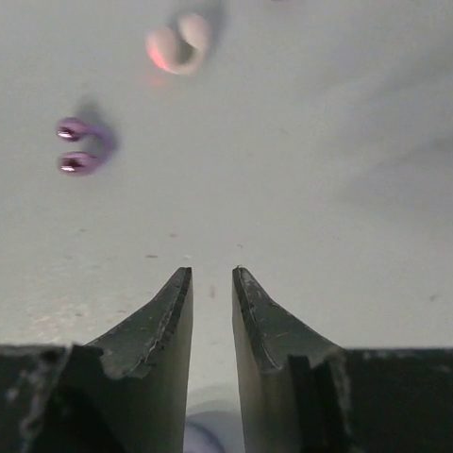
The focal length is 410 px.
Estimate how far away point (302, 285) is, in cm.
20.4
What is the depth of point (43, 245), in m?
0.23
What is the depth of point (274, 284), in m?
0.21
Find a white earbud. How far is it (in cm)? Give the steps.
Position in the image: (192, 24)
Opposite edges: (153, 61), (210, 33)
Span in the image = sqrt((210 - 153)**2 + (61 - 33)**2) = 64 px
Actual span ~ 2.9 cm
Distance from the camera = focal length * actual span / span in the image = 410 * 2.9 / 64 = 18.6 cm
